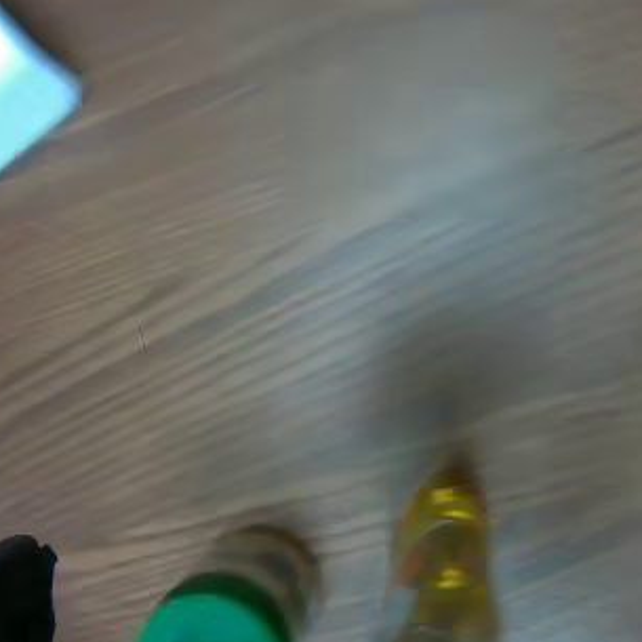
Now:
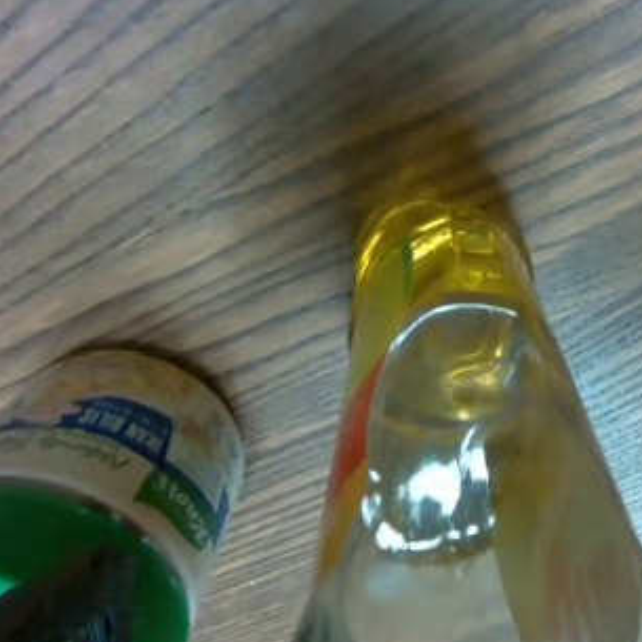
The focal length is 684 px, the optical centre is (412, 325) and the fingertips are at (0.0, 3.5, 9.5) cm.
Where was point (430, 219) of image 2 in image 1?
[442, 489]
